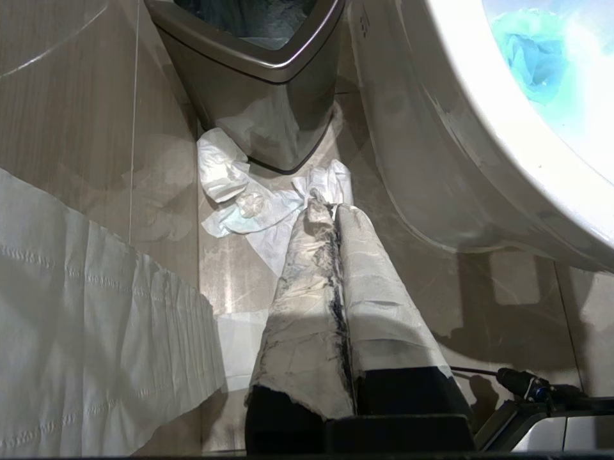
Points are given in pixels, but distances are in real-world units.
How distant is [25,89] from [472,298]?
0.66m

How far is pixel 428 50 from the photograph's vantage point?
11.12 inches

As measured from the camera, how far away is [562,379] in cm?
65.6

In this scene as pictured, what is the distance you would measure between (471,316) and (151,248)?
1.662ft

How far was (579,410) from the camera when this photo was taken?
16.47 inches

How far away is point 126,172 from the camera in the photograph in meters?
0.46

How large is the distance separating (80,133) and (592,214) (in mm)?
394

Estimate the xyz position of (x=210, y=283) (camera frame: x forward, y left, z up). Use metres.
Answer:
(0.693, 0.163, -0.090)

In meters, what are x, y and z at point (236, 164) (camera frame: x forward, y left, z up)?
(0.723, 0.123, 0.113)

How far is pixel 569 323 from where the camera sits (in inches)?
26.87

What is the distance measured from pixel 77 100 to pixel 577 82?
54.5 cm

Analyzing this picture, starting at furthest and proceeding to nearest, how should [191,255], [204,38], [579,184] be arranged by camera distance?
[191,255]
[204,38]
[579,184]

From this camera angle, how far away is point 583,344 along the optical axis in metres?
0.67

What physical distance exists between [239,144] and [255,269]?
22.1cm

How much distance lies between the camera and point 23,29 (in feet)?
0.98

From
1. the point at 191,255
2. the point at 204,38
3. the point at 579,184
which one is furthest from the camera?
the point at 191,255

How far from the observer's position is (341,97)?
0.82 metres

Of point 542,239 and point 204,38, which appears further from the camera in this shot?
point 204,38

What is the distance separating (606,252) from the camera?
246 millimetres

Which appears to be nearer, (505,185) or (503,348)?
(505,185)

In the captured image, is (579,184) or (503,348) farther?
(503,348)

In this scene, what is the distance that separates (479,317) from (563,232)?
18.28 inches

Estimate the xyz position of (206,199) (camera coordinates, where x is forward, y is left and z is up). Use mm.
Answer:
(731, 177, 54)
